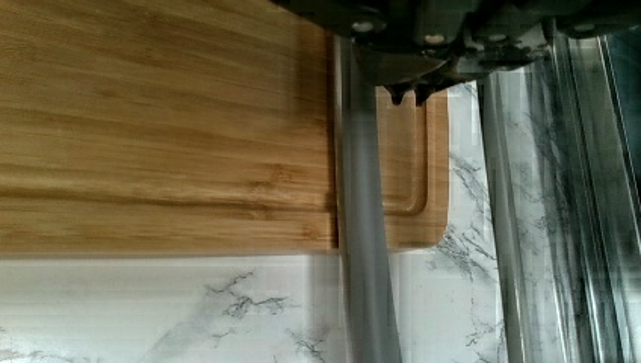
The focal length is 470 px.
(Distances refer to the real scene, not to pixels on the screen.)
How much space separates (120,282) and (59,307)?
1.9 cm

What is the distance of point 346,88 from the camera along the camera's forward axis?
0.192 m

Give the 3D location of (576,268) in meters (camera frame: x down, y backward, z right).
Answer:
(0.057, -0.290, 0.154)

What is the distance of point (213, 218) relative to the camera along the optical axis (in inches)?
6.29

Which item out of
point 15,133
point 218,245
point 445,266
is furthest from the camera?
point 445,266

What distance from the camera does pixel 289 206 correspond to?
0.582 feet

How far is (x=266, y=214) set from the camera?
0.561ft

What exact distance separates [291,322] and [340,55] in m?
0.112

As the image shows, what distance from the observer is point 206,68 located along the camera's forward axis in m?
0.170

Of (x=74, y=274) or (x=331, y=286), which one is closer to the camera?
(x=74, y=274)

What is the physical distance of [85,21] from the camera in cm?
15.0

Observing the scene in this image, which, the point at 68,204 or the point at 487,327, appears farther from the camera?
the point at 487,327

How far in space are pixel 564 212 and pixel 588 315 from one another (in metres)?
0.064

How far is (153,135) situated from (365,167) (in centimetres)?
7.8

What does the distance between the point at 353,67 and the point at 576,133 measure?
19.2 centimetres

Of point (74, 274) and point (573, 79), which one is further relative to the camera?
point (573, 79)

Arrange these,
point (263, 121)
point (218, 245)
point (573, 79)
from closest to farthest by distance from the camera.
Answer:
1. point (218, 245)
2. point (263, 121)
3. point (573, 79)

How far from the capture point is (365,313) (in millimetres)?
165

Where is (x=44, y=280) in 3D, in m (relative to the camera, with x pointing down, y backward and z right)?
(0.032, -0.143, -0.087)

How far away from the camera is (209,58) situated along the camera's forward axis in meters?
0.172

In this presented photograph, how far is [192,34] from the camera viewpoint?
170mm

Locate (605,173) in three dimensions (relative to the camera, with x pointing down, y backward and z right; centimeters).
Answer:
(-0.2, -29.1, 17.3)

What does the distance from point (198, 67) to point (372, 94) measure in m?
0.070
